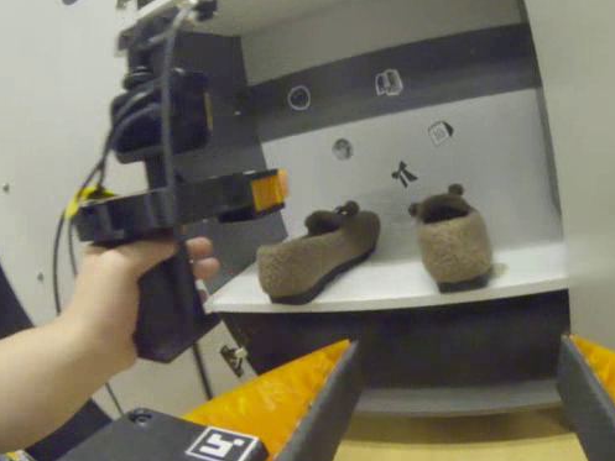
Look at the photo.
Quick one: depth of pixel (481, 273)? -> Approx. 35.5cm.
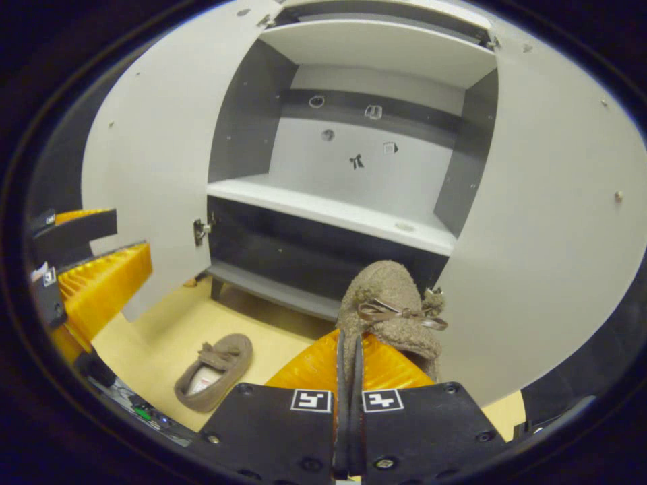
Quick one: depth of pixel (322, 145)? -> Approx. 56.6cm.
